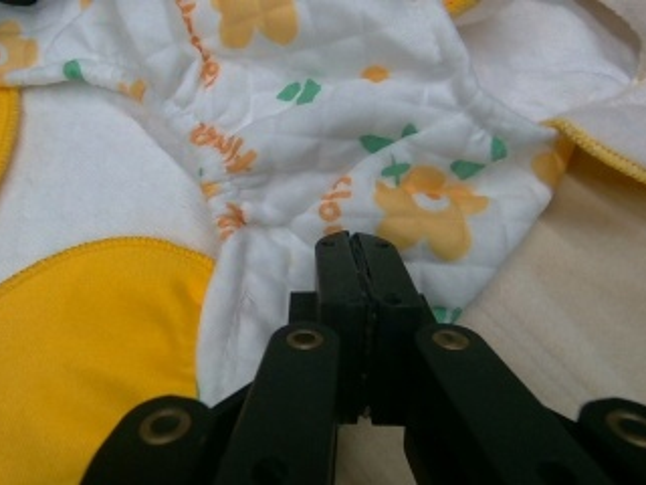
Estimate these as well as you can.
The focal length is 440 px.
In this picture, how far from the camera is the spot at pixel (120, 330)? A rough figure will do. Don't use digits. Nine centimetres.
Estimate the camera's range to the printed cloth located at (370, 152). A rough figure will do. Don't use digits. Ten centimetres.
how far away is the spot at pixel (124, 116) from the camera in this shot
A rough figure will do. Don't use digits. Eleven centimetres.
how far between the spot at pixel (328, 106) and the spot at pixel (247, 102)
A rough figure will do. Don't use digits. Two centimetres.
depth of the spot at pixel (247, 102)
A rough figure will do. Don't use digits. Ten centimetres.
At what distance from the camera does the spot at pixel (473, 87) appear? A rough figure will do. Don't use digits. Ten centimetres.
